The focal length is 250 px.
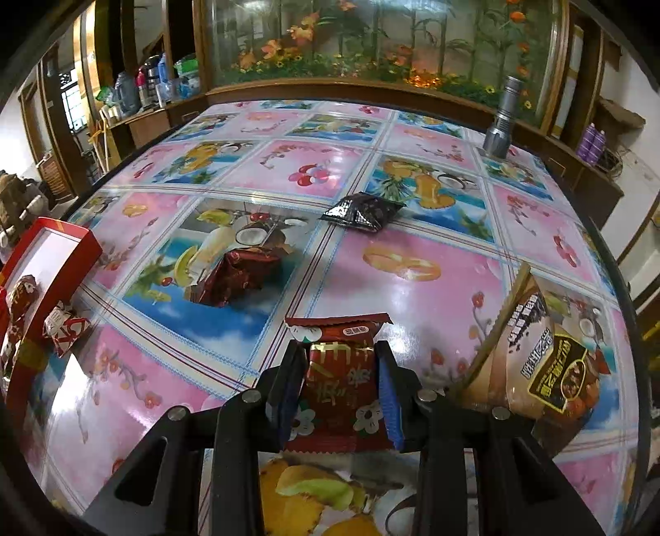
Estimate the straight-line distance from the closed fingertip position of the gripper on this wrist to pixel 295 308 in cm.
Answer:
3.7

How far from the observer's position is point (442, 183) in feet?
0.795

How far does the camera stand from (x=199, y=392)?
111 millimetres

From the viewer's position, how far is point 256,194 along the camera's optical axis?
216mm

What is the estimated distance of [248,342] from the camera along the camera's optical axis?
13.1cm

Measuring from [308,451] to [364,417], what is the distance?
0.029 meters

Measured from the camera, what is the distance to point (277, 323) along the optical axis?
0.139 metres

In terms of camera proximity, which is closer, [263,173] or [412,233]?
[412,233]

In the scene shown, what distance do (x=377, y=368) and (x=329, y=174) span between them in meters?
0.201

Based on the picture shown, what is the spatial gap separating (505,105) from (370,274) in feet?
1.278

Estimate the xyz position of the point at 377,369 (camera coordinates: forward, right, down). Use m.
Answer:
(0.103, 0.018, 0.037)

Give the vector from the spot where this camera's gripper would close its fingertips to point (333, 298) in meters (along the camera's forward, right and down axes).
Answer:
(0.021, -0.003, -0.028)

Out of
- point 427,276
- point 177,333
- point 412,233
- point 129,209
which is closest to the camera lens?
point 177,333

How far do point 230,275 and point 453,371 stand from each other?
134 millimetres

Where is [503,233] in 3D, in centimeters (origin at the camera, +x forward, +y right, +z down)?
(19.7, 15.6, -4.7)

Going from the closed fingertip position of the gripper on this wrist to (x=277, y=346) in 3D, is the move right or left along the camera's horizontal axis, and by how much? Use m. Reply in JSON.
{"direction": "left", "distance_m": 0.033}

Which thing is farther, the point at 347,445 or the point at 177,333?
the point at 177,333

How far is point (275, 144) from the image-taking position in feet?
0.963

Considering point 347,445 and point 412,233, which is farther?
point 412,233

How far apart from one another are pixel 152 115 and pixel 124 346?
157.6 cm

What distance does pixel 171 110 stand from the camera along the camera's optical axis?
93.4cm

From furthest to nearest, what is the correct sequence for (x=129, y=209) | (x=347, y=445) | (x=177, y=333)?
(x=129, y=209)
(x=177, y=333)
(x=347, y=445)

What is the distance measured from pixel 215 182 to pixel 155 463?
260 millimetres

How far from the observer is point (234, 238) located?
0.181 m

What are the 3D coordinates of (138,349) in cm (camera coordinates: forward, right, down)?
(12.1, -12.5, 4.2)

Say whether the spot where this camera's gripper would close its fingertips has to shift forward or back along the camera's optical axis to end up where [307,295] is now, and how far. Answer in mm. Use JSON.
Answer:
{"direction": "forward", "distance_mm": 22}

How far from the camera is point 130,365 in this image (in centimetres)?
11.4
